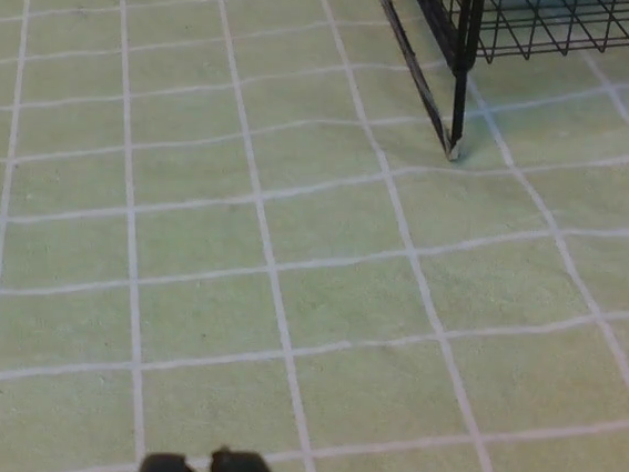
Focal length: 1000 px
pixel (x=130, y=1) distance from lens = 20.6 in
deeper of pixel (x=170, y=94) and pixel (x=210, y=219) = pixel (x=170, y=94)
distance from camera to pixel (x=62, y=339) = 13.3 in
